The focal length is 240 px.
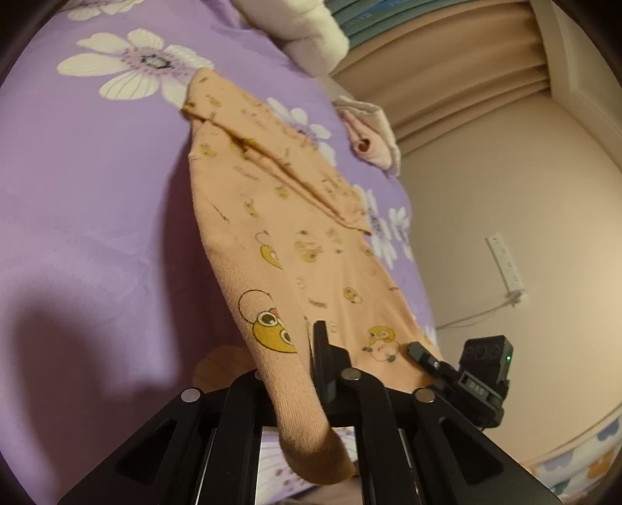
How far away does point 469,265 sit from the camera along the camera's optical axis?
1071 mm

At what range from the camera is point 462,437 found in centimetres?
4.6

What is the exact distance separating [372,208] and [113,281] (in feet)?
2.104

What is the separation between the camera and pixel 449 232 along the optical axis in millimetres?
1201

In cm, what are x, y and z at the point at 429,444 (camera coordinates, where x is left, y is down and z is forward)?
(-3.3, 4.8, 4.6)

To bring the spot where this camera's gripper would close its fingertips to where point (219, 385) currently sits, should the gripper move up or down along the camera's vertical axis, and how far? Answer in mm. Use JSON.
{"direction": "down", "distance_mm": 37}

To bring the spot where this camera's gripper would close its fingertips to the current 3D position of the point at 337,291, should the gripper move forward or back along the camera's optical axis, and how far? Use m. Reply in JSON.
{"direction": "forward", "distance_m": 0.150}

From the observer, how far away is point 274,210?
0.247m

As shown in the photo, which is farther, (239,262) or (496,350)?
(496,350)

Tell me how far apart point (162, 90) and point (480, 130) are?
189.4 cm

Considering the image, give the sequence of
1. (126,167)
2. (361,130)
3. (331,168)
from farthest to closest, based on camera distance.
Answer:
(361,130)
(331,168)
(126,167)

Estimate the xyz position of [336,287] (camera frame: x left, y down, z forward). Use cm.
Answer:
(-3.3, 2.5, 28.5)

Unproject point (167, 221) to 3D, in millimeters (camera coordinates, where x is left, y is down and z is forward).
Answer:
(96, -30, 140)

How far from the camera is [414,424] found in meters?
0.061

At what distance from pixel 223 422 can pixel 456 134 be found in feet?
6.424

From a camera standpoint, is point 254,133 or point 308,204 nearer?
point 254,133

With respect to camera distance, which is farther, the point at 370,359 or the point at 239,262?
the point at 370,359

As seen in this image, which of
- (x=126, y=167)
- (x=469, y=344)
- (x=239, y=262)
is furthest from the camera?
(x=469, y=344)

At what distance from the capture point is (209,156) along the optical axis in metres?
0.185

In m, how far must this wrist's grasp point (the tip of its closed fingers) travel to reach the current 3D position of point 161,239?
0.108

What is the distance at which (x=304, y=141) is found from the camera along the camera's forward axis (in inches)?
16.96

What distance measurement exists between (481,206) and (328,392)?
58.32 inches

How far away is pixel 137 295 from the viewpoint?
0.106 metres

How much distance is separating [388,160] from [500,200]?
900 mm

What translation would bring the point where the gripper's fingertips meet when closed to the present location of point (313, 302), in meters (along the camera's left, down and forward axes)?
(-0.005, 0.001, 0.106)

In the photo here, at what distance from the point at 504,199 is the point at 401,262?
3.272 feet

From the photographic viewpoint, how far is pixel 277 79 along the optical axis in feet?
1.423
